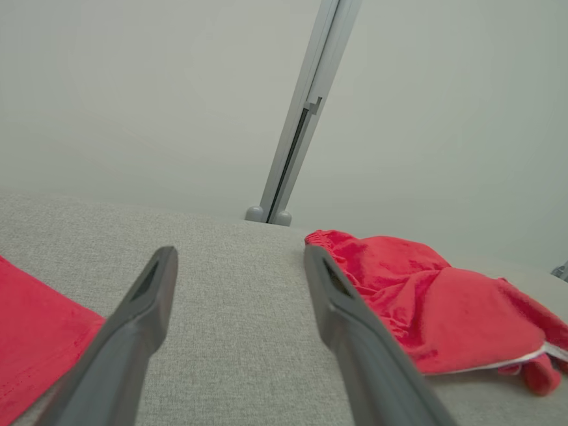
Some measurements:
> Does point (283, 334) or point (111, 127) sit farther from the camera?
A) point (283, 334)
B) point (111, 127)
B) point (111, 127)
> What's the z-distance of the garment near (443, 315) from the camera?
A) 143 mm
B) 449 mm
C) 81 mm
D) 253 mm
D) 253 mm
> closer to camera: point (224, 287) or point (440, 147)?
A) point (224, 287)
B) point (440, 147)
A) point (224, 287)
